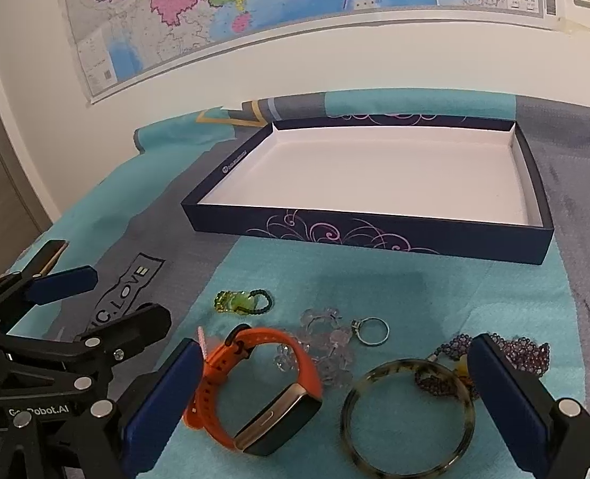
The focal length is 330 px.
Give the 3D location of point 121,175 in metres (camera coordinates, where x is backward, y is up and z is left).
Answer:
(-0.515, 0.114, 0.314)

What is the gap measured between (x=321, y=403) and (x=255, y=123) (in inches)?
17.53

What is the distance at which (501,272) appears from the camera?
175 mm

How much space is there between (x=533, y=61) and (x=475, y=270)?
0.31 metres

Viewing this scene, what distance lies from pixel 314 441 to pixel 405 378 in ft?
0.18

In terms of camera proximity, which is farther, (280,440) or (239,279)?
(239,279)

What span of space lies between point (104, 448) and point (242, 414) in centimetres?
11.2

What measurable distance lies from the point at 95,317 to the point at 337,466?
23.0 cm

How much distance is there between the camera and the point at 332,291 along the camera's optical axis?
7.99 inches

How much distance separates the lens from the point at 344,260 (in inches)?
8.74

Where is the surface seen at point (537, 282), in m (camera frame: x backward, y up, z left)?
(-0.159, -0.026, -0.150)

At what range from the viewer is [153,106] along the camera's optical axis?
1.905 ft

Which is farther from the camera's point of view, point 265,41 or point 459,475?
point 265,41

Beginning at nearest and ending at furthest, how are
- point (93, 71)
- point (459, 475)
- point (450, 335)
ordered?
point (459, 475), point (450, 335), point (93, 71)

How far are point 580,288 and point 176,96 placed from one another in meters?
0.64

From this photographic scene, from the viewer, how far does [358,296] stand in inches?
7.67

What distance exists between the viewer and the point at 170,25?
447mm

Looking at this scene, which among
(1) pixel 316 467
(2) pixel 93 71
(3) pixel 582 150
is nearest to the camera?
(1) pixel 316 467

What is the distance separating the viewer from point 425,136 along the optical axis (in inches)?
12.65

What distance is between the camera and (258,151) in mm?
383

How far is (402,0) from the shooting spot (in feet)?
0.99

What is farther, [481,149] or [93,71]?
[93,71]

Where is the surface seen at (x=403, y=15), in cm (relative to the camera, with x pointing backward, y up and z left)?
(-31.6, 28.1, -12.4)
